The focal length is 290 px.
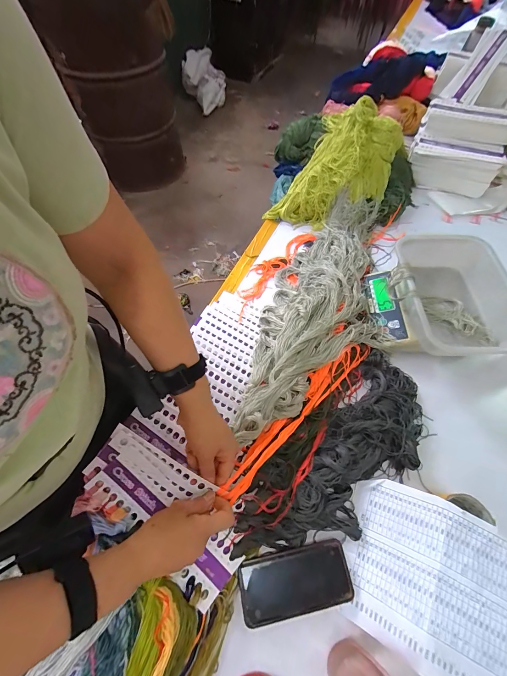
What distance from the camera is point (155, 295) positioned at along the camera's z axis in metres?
0.360

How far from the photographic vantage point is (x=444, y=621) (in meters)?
0.371

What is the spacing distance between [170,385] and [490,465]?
605mm

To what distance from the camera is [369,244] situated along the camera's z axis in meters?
0.795

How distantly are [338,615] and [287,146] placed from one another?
3.468ft

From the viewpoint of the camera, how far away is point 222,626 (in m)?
0.416

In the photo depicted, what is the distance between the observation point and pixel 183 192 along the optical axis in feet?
6.319

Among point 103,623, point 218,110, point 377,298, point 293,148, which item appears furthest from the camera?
point 218,110

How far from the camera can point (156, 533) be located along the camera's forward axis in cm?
35.3

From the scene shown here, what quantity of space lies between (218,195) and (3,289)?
6.326 feet

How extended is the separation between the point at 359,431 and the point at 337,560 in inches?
7.98

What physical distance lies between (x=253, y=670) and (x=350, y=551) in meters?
0.207

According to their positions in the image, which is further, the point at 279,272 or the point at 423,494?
the point at 279,272

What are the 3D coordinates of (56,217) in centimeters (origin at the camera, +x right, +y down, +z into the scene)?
(-15.7, -9.7, 24.0)

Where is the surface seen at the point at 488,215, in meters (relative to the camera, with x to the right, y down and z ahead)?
(0.704, -0.366, 0.870)

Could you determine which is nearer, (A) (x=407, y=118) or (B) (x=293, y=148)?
(B) (x=293, y=148)

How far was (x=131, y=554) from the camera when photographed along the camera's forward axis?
330mm

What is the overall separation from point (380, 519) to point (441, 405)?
0.278 meters

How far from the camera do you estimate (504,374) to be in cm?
63.1

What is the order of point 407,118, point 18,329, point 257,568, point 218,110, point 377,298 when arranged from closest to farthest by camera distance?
point 18,329 → point 257,568 → point 377,298 → point 407,118 → point 218,110

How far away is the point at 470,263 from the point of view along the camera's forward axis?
0.621 m

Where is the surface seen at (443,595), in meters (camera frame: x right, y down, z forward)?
(0.255, 0.343, 0.384)

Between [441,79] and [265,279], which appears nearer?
[265,279]
